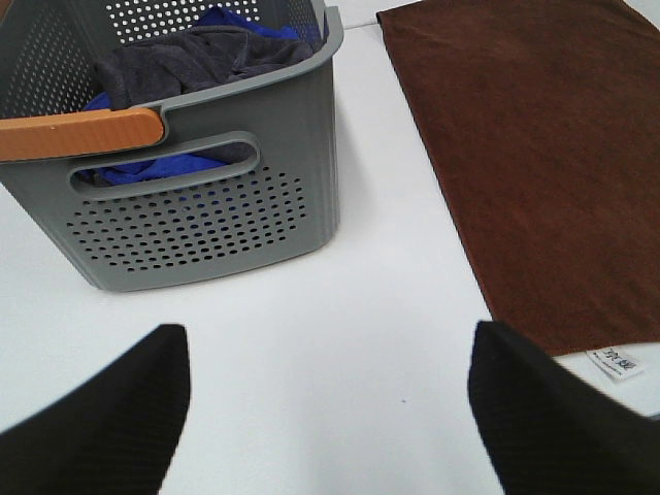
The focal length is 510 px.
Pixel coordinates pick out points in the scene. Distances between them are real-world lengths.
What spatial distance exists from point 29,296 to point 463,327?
37.6 cm

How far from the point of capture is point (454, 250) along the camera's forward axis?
451 millimetres

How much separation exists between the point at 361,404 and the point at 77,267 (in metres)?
0.251

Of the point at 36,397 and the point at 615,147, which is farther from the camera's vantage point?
the point at 615,147

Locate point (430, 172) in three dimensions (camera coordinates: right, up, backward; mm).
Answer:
(104, 53, -517)

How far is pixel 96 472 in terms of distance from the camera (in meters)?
0.075

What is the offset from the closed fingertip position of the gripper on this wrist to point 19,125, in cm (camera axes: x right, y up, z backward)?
(-17.3, 8.7, -16.7)

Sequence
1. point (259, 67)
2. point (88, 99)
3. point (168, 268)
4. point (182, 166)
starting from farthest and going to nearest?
point (88, 99) > point (259, 67) > point (168, 268) > point (182, 166)

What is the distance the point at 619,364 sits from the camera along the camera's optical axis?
0.368m

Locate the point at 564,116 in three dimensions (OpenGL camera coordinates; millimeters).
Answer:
(256, 118, -555)

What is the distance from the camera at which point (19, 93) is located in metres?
0.431

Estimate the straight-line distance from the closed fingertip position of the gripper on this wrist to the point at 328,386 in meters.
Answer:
0.272

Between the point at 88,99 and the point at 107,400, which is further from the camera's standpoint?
the point at 88,99

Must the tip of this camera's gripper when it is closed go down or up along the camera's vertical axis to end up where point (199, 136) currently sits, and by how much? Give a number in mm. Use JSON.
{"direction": "up", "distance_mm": 87}

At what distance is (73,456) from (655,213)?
507 millimetres

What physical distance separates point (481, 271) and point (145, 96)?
1.095 feet

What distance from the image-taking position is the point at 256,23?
624 mm

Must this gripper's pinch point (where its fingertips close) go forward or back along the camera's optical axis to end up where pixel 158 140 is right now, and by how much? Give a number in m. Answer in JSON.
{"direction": "forward", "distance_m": 0.178}

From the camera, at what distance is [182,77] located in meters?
0.473

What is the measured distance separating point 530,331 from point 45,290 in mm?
413

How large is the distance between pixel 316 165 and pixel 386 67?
32.5cm

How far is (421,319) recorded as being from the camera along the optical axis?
0.408m

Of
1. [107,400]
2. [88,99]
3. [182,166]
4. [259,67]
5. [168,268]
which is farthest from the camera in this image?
[88,99]

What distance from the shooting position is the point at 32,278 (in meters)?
0.469

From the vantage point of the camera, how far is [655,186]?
47.7 centimetres

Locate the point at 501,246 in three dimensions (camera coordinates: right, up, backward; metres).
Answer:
(0.152, -0.019, -0.446)
